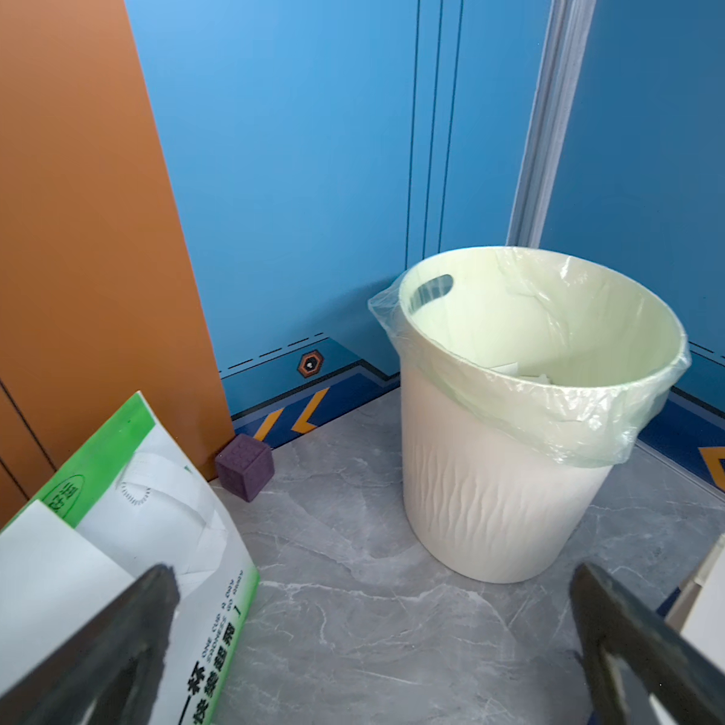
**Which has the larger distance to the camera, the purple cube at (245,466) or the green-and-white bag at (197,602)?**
The purple cube

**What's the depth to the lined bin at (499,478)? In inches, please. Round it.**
15 in

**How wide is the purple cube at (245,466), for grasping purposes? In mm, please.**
75 mm

